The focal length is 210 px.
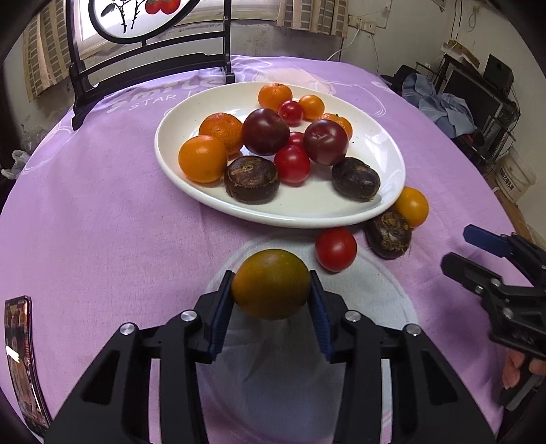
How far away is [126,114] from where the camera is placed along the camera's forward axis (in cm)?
25.1

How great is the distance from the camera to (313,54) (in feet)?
2.693

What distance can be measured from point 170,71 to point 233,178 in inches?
14.73

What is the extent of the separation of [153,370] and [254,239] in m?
0.117

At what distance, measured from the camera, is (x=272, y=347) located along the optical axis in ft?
0.367

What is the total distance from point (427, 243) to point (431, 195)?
0.078 m

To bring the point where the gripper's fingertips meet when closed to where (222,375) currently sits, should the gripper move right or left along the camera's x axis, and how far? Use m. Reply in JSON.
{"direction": "left", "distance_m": 0.028}

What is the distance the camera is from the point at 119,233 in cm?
14.3

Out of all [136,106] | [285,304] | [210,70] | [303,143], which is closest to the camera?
[285,304]

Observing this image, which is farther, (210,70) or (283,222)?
(210,70)

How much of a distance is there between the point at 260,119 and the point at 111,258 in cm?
16.2

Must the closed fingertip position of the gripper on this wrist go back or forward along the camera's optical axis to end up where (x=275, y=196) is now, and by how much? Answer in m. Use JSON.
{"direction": "forward", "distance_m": 0.035}

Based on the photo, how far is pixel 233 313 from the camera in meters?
0.122

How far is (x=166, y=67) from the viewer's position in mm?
302

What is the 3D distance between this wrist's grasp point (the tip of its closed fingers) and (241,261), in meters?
0.024

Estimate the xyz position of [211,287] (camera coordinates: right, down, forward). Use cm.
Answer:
(-3.8, 4.1, 13.0)

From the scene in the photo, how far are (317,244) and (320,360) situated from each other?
75 millimetres

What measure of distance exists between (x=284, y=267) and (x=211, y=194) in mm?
85

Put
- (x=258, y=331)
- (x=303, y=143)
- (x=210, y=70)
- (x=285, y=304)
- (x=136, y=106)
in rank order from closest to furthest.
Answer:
(x=285, y=304), (x=258, y=331), (x=303, y=143), (x=136, y=106), (x=210, y=70)

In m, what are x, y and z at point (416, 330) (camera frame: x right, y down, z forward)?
(0.058, 0.042, 0.060)

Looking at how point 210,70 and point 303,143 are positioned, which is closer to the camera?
point 303,143

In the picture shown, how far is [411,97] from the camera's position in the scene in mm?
743

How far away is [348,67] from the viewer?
45.5cm

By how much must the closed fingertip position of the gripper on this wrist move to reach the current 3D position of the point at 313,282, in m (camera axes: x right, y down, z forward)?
(0.023, -0.004, -0.025)

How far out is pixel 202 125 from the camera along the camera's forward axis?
0.531 ft

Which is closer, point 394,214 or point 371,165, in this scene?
point 394,214

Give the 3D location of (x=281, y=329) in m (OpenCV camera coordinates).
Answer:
(0.007, 0.064, 0.119)
